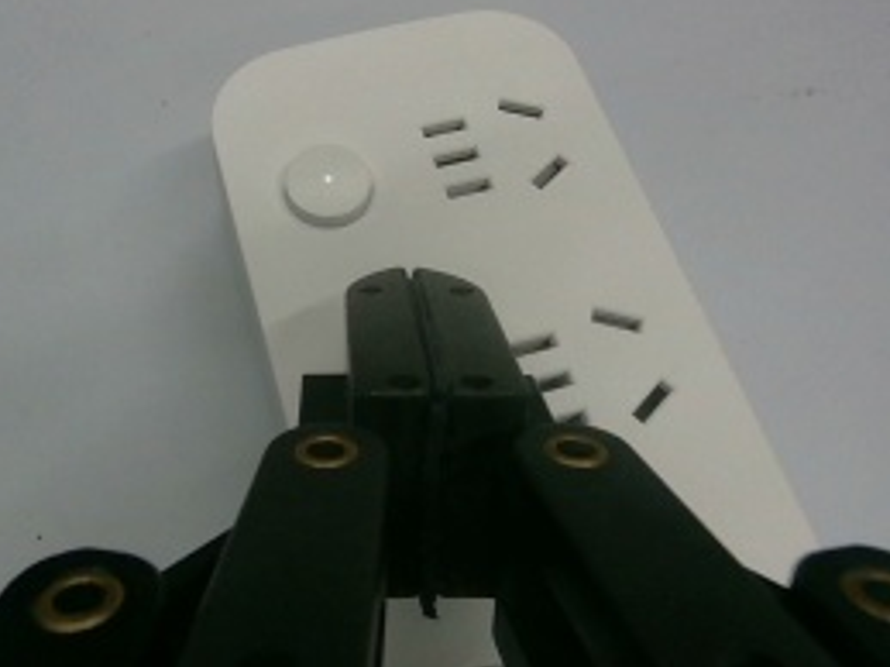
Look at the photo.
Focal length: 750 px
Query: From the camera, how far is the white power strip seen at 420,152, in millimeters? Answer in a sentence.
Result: The white power strip seen at 420,152 sits 130 mm from the camera.
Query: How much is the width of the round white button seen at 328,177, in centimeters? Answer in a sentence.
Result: The span of the round white button seen at 328,177 from edge to edge is 1.4 cm.
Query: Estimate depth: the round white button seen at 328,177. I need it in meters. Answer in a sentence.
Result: Relative to the camera, the round white button seen at 328,177 sits at a depth of 0.126 m.
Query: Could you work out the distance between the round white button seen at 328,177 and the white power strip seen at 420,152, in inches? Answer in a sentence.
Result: In the real scene, the round white button seen at 328,177 and the white power strip seen at 420,152 are separated by 0.7 in, point to point.
